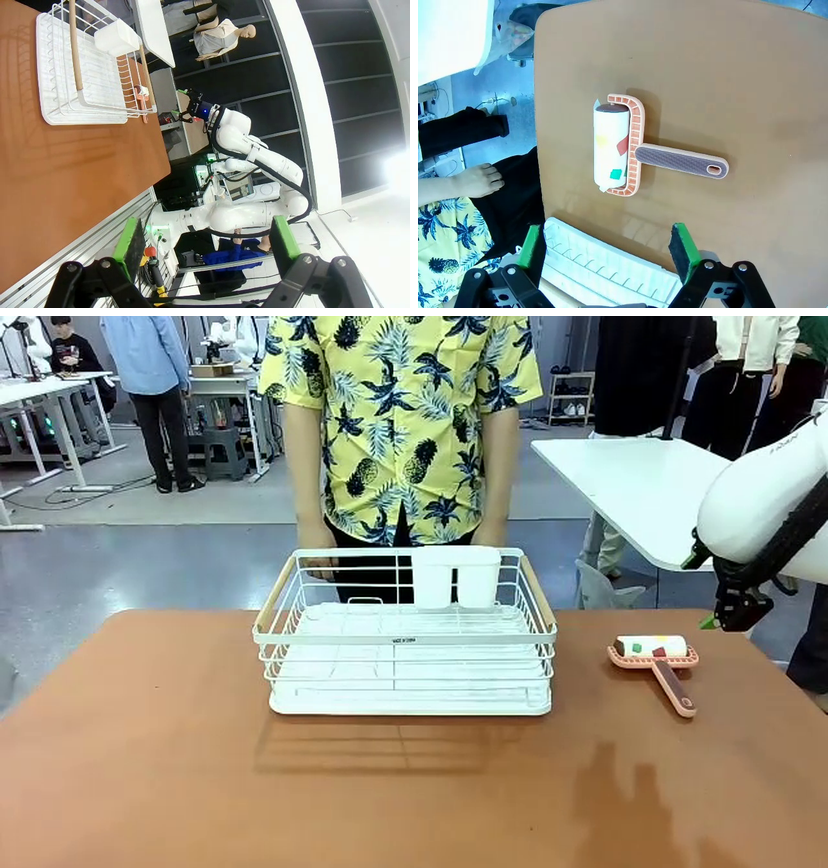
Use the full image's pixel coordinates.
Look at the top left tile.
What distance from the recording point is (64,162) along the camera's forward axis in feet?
1.567

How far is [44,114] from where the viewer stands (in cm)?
42.2

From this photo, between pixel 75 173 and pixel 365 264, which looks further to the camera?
pixel 365 264

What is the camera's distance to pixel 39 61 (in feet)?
1.358

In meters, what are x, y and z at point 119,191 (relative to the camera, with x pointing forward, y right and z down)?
(0.695, -0.272, 0.107)

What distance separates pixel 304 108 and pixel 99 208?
11.670 ft

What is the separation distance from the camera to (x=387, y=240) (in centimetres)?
232.8

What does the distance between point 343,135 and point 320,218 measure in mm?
1474

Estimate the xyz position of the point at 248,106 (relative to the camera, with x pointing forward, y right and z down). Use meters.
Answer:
(3.699, 0.710, -0.827)

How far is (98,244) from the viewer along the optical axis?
2.004 ft

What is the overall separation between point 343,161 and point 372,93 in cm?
135.6

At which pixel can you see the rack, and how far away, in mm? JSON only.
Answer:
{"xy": [87, 71], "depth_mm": 624}

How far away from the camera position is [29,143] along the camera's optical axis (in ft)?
1.235

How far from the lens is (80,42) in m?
0.595

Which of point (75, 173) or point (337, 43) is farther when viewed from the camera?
point (337, 43)

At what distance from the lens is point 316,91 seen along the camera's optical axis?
3.363m

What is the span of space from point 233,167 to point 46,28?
5.864ft

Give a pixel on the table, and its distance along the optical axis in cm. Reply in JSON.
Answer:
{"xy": [71, 174], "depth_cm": 49.5}

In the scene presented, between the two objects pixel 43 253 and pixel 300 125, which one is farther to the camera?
pixel 300 125
